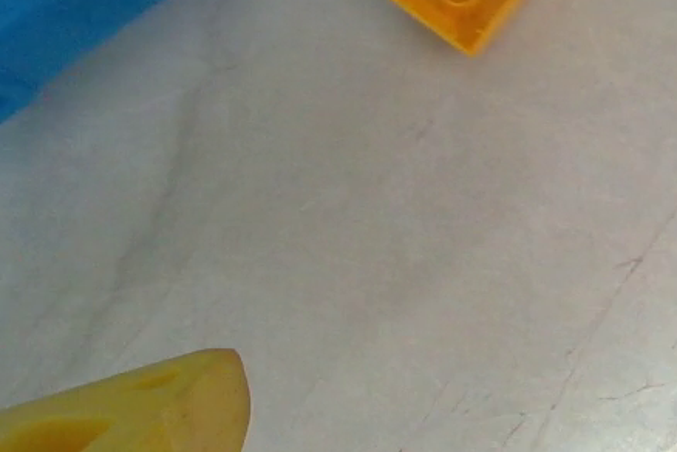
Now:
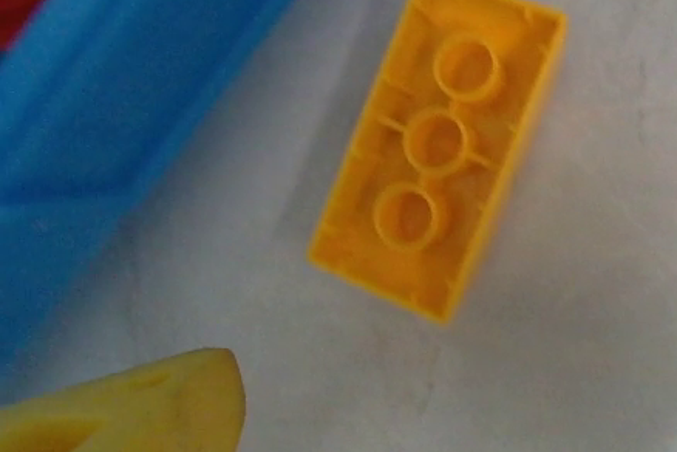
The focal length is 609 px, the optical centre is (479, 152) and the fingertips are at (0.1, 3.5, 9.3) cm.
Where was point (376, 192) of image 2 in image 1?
out of view
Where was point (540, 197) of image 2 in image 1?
[540, 12]
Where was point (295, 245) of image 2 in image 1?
out of view
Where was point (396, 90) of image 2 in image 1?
out of view
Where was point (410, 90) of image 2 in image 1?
out of view
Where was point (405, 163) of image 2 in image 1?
out of view
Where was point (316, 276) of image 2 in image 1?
[377, 19]
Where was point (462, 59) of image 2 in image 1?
out of view
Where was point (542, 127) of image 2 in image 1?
out of view
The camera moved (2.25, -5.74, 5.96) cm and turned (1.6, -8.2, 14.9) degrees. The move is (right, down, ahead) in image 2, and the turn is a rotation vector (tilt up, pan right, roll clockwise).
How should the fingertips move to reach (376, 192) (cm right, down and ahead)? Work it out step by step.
Match in image 1: out of view, so can't triangulate
Depth ≈ 12.3 cm
Right of the camera = (x - centre x) × depth / focal length = (376 - 479) × 12.3 / 609 = -2.1 cm
Down from the camera = (y - centre y) × depth / focal length = (192 - 152) × 12.3 / 609 = 0.8 cm
From the fingertips = (right, down, depth) - fingertips = (-2.1, 0.8, 12.3) - (0.1, 3.5, 9.3) = (-2.2, -2.7, 3.0) cm
Between the fingers? no
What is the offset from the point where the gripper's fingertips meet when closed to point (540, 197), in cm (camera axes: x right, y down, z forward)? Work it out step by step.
Match in image 1: (540, 12)
Lens distortion: small
With the camera's turn undone = (540, 12) rotated by (-1.6, 8.2, -14.9) degrees = (591, 4)
Disparity in y = 4 - 197 = -193 px
Pixels from centre = 4 - 152 = -148 px
Depth = (focal length × move down - pixels from centre × move ahead) / disparity = (609 × (-5.74) - (-148) × 5.96) / (-193) = (-3495.66 - (-882.08)) / (-193) = -2613.58 / (-193) = 13.5 cm
Right of the camera = (x - centre x) × depth / focal length = (540 - 479) × 13.5 / 609 = 1.4 cm
Down from the camera = (y - centre y) × depth / focal length = (197 - 152) × 13.5 / 609 = 1.0 cm
From the fingertips = (right, down, depth) - fingertips = (1.4, 1.0, 13.5) - (0.1, 3.5, 9.3) = (1.3, -2.5, 4.2) cm
Between the fingers? no
